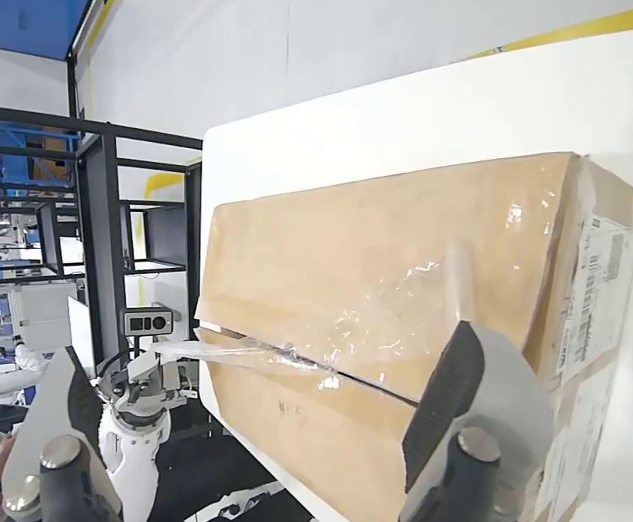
Is the spot at (187, 122) in front of the spot at (209, 314), as seen from the camera? (Y/N) N
Is the spot at (325, 341) in front of the spot at (82, 101), as seen from the camera? (Y/N) Y
Is the spot at (38, 410) in front of the spot at (56, 4), as seen from the camera? (Y/N) Y
